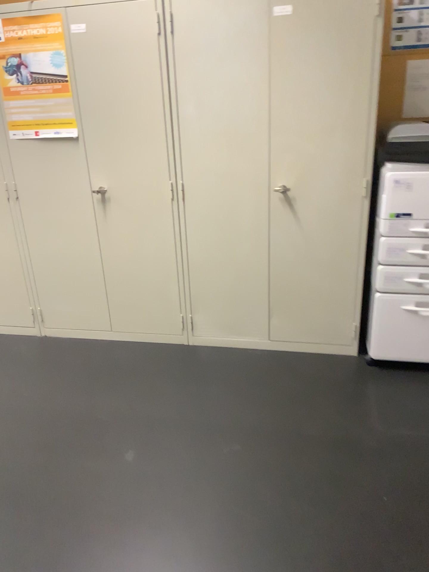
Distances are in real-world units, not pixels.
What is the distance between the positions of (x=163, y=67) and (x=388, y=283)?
1577mm

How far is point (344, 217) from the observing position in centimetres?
246

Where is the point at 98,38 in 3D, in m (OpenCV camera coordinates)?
(-0.58, -1.21, 2.38)

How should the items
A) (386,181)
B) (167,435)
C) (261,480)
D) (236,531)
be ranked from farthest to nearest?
(386,181), (167,435), (261,480), (236,531)

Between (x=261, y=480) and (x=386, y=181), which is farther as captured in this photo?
(x=386, y=181)

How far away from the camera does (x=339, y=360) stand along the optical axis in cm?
268

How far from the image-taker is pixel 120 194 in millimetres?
2666

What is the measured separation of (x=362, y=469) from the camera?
188 cm

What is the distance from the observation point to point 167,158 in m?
2.53

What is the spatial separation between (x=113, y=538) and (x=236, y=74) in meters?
2.06

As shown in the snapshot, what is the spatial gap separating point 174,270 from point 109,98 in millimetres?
993

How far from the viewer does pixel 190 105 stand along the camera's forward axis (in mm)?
2404

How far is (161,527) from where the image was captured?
166 cm

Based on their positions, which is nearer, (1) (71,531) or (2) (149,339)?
(1) (71,531)

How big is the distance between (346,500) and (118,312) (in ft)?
5.70

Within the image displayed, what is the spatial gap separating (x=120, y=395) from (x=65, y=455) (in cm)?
46

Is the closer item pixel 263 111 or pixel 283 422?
pixel 283 422

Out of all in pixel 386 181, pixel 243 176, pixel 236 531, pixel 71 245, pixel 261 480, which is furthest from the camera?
pixel 71 245

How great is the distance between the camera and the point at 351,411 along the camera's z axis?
7.29ft

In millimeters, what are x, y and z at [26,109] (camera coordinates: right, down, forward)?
(-1024, -934, 2596)

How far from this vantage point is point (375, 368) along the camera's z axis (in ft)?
8.42

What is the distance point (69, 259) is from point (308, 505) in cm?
193

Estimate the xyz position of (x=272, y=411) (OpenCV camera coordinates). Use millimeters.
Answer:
(280, 624, 2246)
